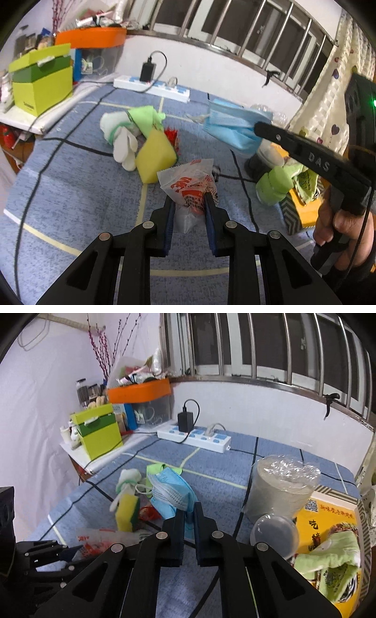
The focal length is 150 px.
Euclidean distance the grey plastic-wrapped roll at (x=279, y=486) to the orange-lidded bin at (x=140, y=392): 54.4 cm
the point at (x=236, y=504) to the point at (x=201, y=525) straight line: 19.0 cm
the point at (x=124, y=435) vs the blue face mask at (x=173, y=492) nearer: the blue face mask at (x=173, y=492)
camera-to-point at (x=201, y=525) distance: 9.0 cm
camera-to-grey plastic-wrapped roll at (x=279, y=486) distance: 14.9 cm
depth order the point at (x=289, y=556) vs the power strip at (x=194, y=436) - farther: the power strip at (x=194, y=436)
